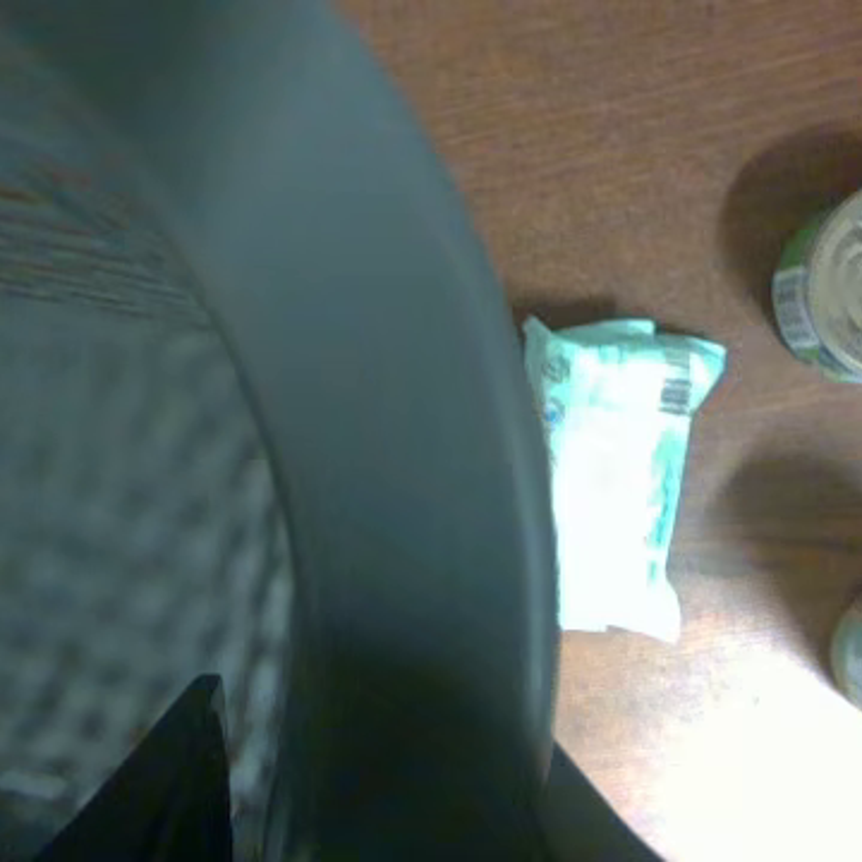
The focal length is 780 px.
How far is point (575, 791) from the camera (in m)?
0.065
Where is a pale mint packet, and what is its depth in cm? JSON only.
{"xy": [623, 379], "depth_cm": 28.9}
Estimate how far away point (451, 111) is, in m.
0.322
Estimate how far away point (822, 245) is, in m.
0.280
